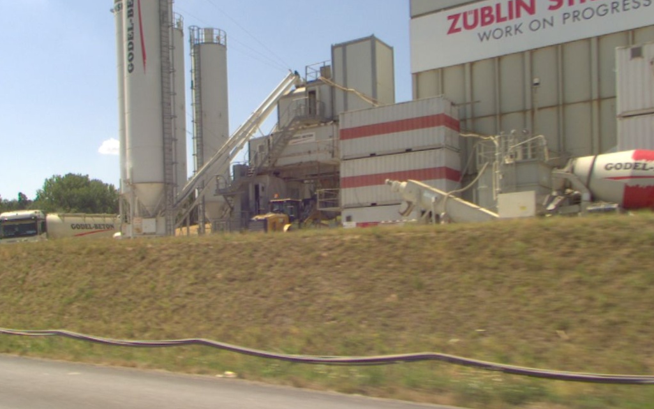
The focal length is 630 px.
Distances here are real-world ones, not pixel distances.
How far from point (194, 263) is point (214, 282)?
3.99 feet

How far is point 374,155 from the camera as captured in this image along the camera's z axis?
115 feet

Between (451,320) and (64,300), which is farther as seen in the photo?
(64,300)

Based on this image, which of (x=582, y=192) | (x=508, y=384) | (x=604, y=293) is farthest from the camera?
(x=582, y=192)

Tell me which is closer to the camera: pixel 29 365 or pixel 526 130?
pixel 29 365

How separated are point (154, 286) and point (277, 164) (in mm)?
26388

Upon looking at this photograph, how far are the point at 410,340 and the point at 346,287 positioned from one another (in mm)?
2369

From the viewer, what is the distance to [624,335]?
10005mm

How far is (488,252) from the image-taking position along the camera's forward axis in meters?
12.7

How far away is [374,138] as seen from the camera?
35.1m

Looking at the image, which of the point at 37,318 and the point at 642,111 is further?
the point at 642,111

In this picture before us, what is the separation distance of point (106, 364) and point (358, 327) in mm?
4613

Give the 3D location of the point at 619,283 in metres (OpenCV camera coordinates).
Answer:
(4.91, 1.31, 11.05)

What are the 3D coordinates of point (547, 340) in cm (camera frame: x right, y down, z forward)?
(352, 211, 1030)

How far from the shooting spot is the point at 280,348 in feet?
37.0

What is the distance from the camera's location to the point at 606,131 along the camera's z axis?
108 feet

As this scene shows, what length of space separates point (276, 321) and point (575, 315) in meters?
5.49

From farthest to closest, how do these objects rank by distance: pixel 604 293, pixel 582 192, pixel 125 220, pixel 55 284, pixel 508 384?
pixel 125 220, pixel 582 192, pixel 55 284, pixel 604 293, pixel 508 384

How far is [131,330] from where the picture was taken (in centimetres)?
1353

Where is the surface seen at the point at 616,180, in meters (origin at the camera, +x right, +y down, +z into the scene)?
(10.92, -0.79, 25.15)

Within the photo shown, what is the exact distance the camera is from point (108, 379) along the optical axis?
819 cm

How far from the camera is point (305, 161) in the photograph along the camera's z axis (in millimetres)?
40228

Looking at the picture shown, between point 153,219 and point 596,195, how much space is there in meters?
22.4
